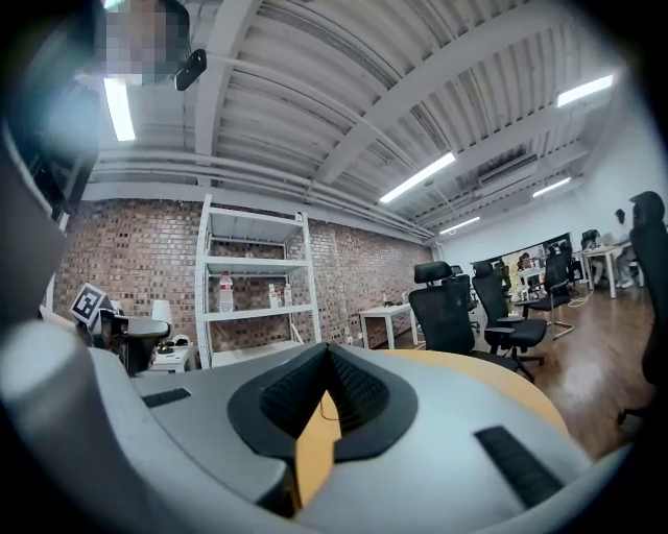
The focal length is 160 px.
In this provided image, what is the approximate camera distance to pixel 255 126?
1.28m

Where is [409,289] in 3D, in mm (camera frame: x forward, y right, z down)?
(3369, 1744, 534)

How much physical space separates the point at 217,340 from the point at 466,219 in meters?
5.42

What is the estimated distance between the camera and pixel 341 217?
265.2cm

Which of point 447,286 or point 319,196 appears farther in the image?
point 319,196

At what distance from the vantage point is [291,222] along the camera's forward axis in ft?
4.69

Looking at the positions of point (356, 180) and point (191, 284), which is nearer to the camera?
point (191, 284)

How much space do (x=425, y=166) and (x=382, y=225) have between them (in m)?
1.84

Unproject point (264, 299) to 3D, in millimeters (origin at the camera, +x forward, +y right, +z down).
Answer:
(1669, -770, 381)

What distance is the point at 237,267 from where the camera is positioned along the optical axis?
121.7 cm

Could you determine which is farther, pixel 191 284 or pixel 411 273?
pixel 411 273

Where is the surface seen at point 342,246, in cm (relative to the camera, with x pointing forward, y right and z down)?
(253.2, 15.7, -31.5)

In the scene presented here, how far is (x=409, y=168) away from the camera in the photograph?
7.116 feet

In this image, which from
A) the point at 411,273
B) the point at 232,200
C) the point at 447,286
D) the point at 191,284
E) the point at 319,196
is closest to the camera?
the point at 447,286

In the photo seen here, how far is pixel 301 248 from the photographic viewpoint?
2.10 meters

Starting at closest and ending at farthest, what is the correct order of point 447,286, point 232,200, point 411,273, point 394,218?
1. point 447,286
2. point 232,200
3. point 394,218
4. point 411,273

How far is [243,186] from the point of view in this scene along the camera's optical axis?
177.5 centimetres

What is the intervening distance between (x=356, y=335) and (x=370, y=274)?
105.6cm

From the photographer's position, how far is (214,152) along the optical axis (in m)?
1.27

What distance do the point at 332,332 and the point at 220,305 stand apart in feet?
4.80

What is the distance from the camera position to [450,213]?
10.385 ft

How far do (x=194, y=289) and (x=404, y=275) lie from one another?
3.65 meters

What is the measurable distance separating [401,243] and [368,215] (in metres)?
1.38
